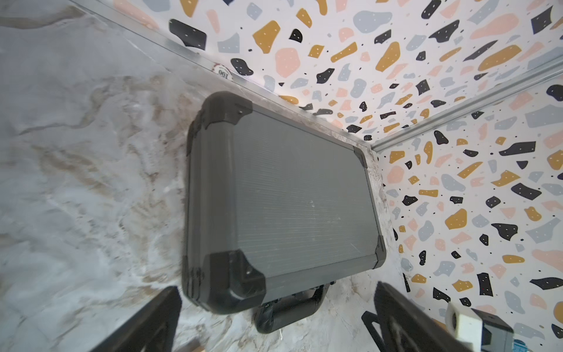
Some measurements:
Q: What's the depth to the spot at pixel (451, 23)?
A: 34.3 centimetres
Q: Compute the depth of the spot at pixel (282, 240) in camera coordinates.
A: 21.4 centimetres
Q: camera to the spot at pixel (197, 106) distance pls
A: 30.2 centimetres
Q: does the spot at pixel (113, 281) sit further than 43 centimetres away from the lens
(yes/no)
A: no
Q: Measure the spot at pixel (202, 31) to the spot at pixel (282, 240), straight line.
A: 32.9 centimetres
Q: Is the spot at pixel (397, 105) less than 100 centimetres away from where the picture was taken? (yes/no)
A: yes
